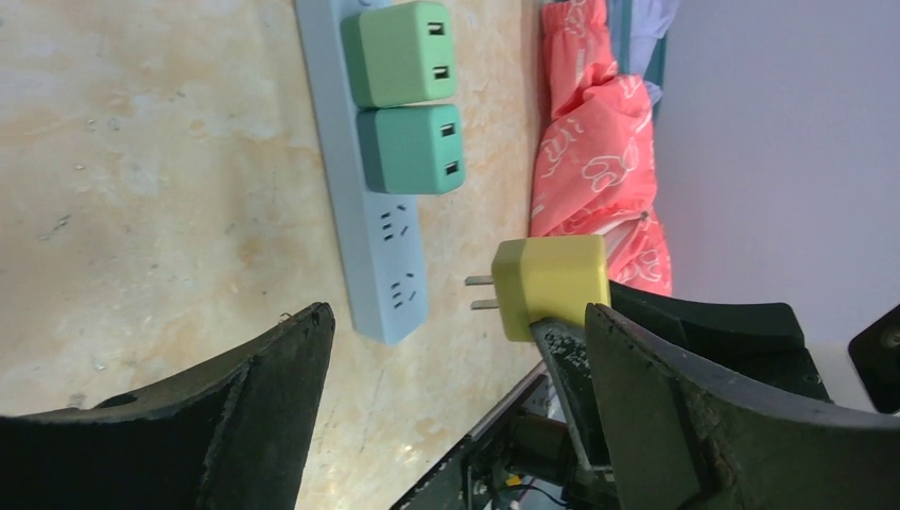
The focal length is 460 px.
Query: To line the light blue power strip seen at (x=373, y=218) up vertically with the plug seen at (x=552, y=285) in the picture, must the light blue power strip seen at (x=373, y=218) slide to the right? Answer in JSON.
Result: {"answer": "yes"}
Query: Rotate the picture 270 degrees clockwise. Does the plug seen at (x=552, y=285) end up below or above the light blue power strip seen at (x=373, y=218)? Answer in JSON.
Result: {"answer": "above"}
